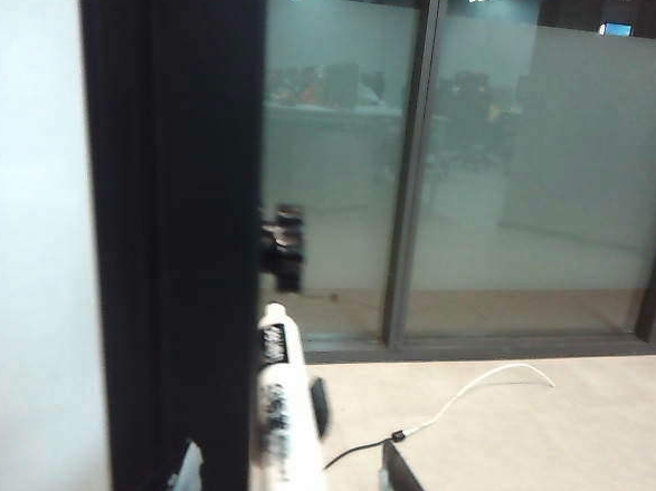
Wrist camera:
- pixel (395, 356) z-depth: 1.805 meters.
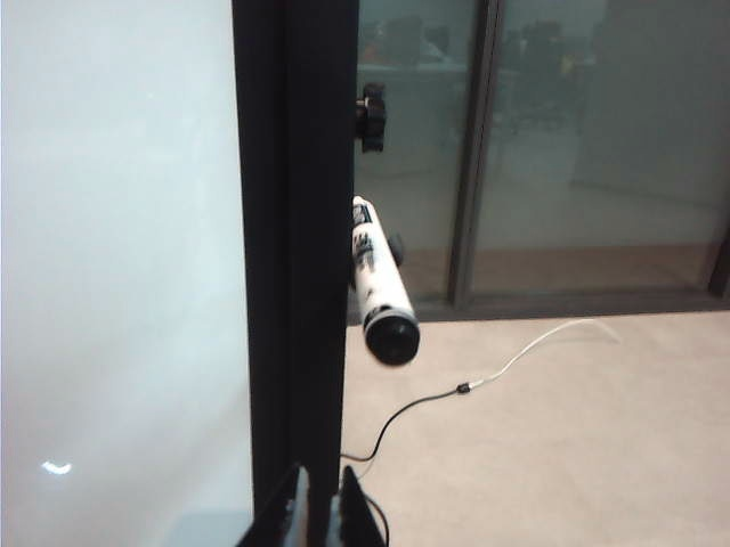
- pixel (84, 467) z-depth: 0.214 meters.
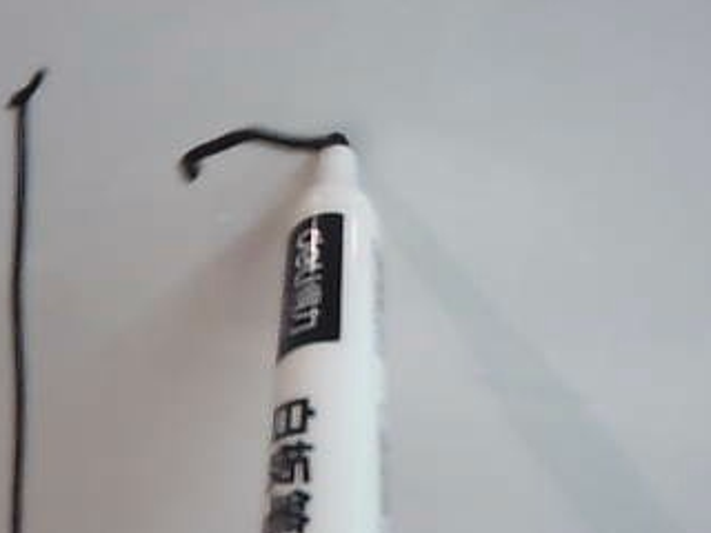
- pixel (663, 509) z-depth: 0.185 meters.
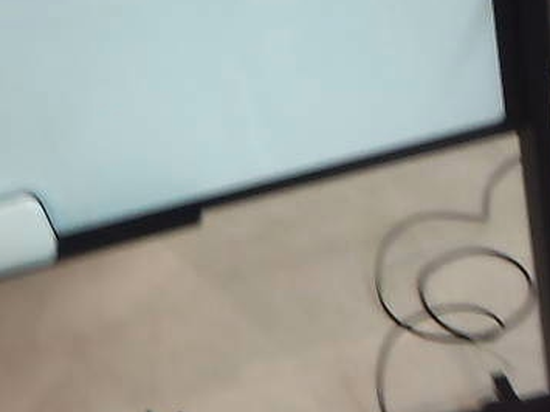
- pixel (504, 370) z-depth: 1.276 meters.
